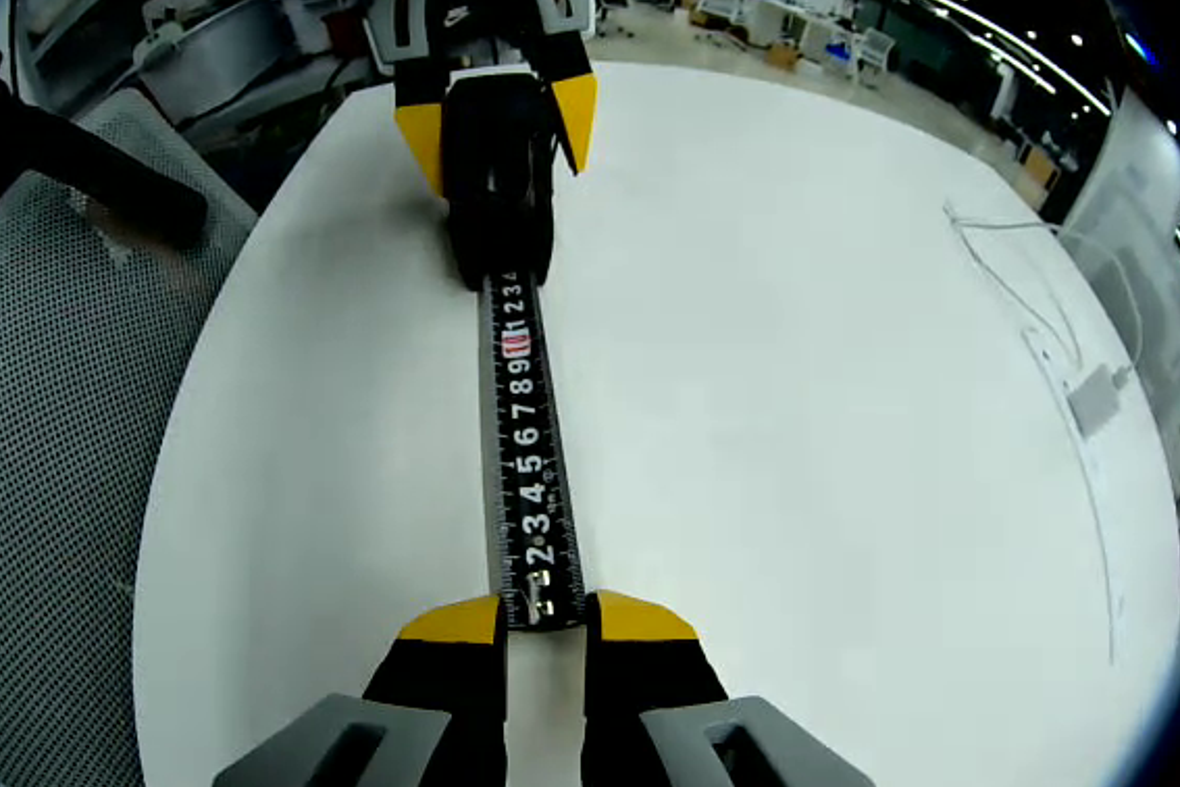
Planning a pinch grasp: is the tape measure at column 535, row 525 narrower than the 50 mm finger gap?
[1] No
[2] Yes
[2]

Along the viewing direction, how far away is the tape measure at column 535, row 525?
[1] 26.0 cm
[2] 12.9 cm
[2]

